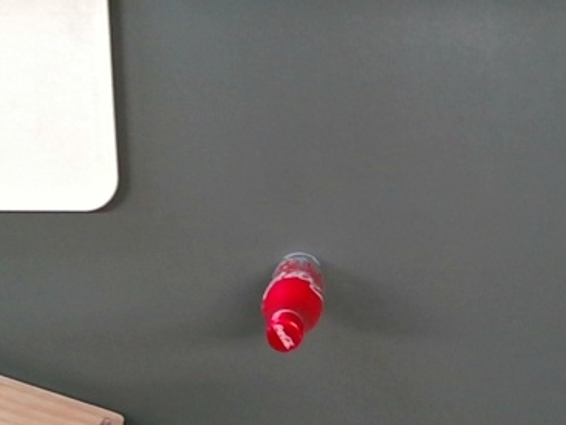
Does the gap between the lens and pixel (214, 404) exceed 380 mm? yes
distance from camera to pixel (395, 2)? 576 mm
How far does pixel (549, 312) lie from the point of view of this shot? 604 mm
